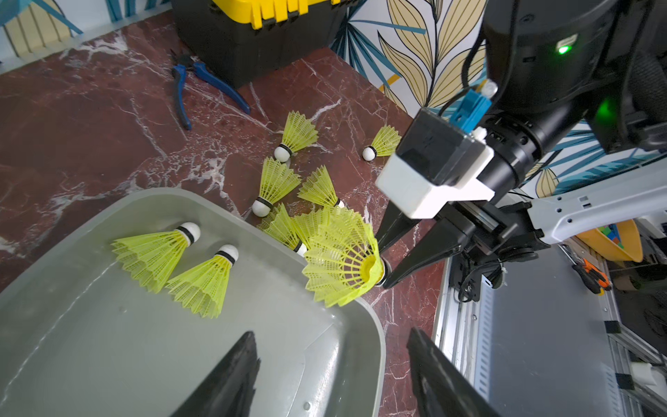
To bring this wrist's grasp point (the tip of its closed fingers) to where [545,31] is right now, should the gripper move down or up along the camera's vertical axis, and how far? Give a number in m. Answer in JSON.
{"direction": "up", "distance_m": 0.138}

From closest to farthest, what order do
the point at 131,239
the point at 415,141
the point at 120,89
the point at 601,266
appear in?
the point at 415,141 → the point at 131,239 → the point at 120,89 → the point at 601,266

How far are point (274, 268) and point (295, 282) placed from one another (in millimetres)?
35

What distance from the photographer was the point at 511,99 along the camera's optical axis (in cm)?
16.3

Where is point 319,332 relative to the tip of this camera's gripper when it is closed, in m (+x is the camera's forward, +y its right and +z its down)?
(0.234, -0.018, 0.114)

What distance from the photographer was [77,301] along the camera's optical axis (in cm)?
24.2

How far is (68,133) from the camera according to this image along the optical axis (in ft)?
0.982

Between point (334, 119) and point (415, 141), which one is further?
point (334, 119)

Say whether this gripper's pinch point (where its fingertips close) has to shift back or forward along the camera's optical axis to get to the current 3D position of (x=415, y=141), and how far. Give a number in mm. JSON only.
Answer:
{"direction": "forward", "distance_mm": 23}

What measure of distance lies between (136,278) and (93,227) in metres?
0.073

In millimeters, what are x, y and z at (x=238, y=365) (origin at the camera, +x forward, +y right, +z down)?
(75, -30, 48)

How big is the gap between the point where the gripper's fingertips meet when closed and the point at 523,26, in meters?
0.184

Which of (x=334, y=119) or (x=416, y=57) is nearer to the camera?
(x=334, y=119)

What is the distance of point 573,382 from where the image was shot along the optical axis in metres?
0.490

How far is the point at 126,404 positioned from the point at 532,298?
29.01 inches

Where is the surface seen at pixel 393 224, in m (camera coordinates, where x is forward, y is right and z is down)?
(0.202, 0.052, 0.013)

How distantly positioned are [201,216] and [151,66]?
27.7 cm

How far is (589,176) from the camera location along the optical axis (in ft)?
2.020

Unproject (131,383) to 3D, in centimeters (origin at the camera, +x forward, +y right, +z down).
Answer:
(23.7, -20.5, 16.8)

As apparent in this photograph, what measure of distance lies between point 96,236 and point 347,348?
319mm

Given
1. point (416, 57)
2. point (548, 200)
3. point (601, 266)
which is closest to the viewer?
point (548, 200)

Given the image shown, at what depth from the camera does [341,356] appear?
32.9 centimetres

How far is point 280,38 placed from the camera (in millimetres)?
419

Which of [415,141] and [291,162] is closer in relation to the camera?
[415,141]

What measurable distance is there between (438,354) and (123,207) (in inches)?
11.95

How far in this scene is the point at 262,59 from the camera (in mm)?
425

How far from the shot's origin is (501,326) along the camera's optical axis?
1.551 ft
